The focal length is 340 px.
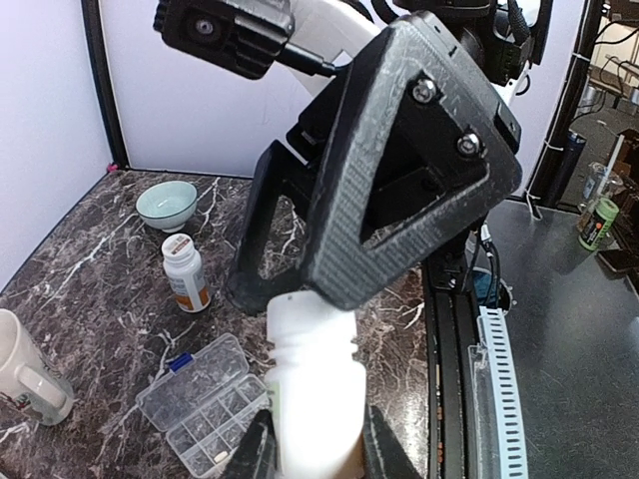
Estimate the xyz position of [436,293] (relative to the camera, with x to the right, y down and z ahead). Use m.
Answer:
(0.187, 0.079, 0.484)

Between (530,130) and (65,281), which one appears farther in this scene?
(530,130)

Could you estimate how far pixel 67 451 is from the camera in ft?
0.911

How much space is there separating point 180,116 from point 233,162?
0.168 m

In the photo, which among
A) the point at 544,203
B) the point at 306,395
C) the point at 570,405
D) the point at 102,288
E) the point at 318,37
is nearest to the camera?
the point at 306,395

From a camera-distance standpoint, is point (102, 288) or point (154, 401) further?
point (102, 288)

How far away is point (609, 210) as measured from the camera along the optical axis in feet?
1.662

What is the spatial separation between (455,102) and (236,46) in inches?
3.32

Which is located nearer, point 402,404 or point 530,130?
point 402,404

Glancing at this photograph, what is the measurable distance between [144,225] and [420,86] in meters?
0.601

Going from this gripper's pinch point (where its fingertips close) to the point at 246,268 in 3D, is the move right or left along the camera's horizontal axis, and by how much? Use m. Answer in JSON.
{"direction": "left", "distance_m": 0.028}

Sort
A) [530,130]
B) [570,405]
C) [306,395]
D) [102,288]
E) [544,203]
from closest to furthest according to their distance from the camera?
[306,395] → [570,405] → [102,288] → [530,130] → [544,203]

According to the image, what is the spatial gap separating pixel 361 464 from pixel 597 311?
62.5 cm

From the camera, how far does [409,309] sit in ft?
1.526

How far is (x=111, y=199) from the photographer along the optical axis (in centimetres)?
64.2

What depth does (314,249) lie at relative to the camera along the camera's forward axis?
7.5cm

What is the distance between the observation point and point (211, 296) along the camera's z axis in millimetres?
472

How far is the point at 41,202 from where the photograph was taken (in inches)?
21.58

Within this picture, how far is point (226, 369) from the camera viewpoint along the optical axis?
0.389 metres

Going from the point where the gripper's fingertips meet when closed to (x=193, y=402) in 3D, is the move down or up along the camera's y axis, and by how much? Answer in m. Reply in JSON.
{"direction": "down", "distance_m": 0.134}

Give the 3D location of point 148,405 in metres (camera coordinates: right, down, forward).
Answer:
(-0.193, 0.195, 0.342)

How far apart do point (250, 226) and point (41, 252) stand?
620mm

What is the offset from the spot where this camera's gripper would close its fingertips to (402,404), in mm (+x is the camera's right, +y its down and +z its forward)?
(104, 137, 268)

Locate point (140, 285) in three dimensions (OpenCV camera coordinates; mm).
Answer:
(-262, 69, 478)

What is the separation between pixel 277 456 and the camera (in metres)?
0.075

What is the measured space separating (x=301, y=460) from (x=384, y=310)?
0.409 metres

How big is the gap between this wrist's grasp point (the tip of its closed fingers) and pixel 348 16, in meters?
0.148
